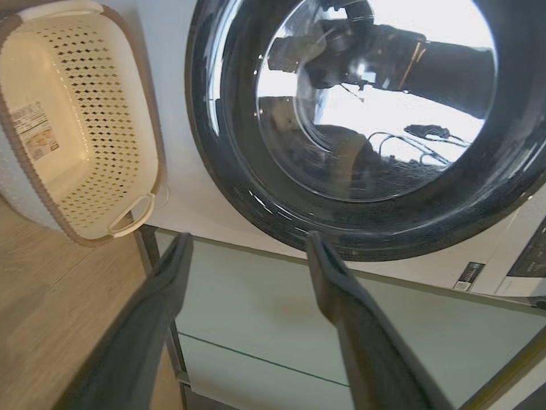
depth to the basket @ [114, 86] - 42.9 cm
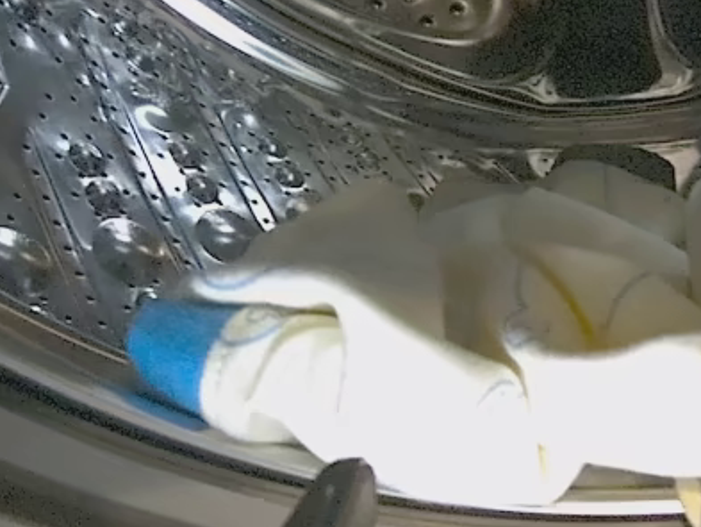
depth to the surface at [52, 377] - 21.6 cm
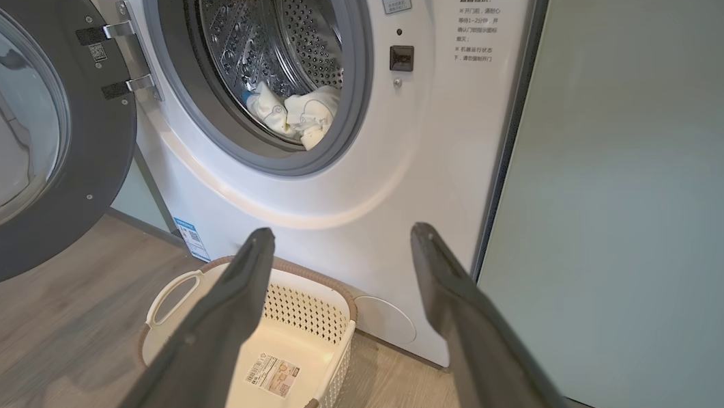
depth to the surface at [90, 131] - 42.5 cm
